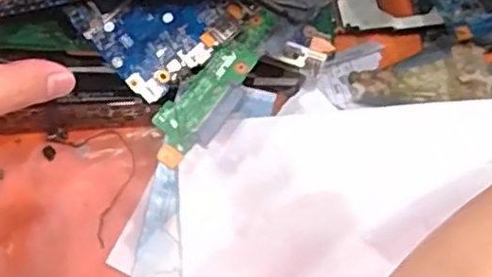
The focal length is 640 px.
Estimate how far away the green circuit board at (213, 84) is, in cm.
35.1
